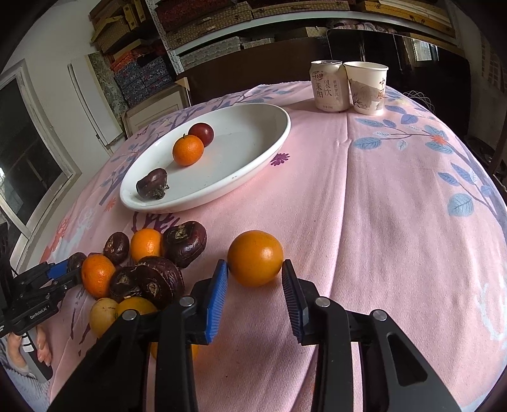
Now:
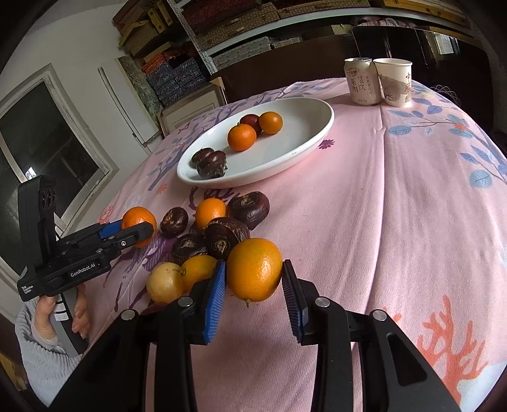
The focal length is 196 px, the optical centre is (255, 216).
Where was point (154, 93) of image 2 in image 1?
[120, 93]
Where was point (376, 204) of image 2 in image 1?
[330, 241]
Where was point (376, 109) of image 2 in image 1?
[342, 117]
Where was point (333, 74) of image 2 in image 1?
[300, 77]
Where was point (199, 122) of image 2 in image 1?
[156, 127]
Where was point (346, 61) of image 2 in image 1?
[313, 63]
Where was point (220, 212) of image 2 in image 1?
[153, 245]
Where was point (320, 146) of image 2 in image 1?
[272, 162]
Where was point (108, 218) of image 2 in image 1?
[63, 233]
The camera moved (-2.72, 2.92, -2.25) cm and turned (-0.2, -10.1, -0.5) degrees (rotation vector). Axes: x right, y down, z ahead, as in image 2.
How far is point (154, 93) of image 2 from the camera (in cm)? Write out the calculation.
Same point in image 1: (120, 93)
Lens distortion: too large to triangulate
Estimated depth ≈ 127.9 cm
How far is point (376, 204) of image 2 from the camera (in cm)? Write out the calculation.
Same point in image 1: (330, 241)
Lens distortion: too large to triangulate
Estimated depth ≈ 14.8 cm
